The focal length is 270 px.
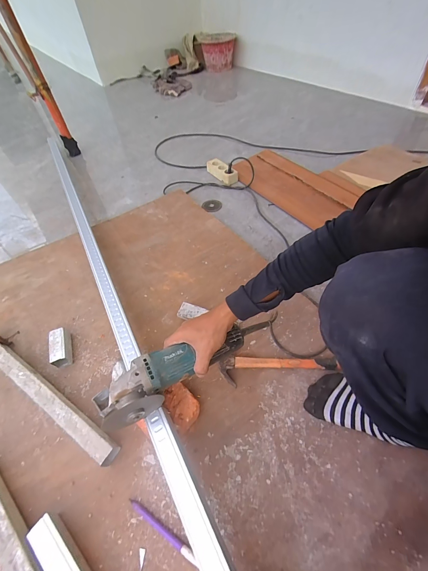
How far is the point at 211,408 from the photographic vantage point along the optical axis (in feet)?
1.796

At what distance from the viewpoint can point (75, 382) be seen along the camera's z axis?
607 millimetres

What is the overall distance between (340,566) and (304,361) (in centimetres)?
31.0

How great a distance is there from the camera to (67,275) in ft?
2.630

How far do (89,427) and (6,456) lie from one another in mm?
180

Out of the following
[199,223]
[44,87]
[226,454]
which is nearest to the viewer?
[226,454]

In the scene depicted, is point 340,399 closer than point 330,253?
No

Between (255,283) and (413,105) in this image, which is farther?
(413,105)

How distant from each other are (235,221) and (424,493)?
0.807 m

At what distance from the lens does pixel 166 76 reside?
223.6 cm

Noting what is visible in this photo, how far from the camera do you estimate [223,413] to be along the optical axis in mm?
541

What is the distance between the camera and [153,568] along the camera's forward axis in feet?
1.348

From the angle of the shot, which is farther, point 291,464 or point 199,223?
point 199,223

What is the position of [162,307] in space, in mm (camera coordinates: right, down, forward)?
(-138, 58, 711)

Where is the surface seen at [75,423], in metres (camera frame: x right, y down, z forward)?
(-0.266, 0.264, 0.511)

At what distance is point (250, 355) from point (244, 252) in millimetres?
318

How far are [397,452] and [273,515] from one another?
0.245 m

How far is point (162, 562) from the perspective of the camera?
41.3 cm

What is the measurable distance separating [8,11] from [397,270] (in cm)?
158.5

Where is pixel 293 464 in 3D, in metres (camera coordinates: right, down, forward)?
(0.143, 0.322, 0.480)

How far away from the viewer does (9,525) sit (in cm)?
42.7

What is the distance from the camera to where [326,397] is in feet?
1.714

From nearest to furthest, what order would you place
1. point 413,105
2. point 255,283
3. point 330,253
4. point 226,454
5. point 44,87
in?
point 330,253, point 255,283, point 226,454, point 44,87, point 413,105
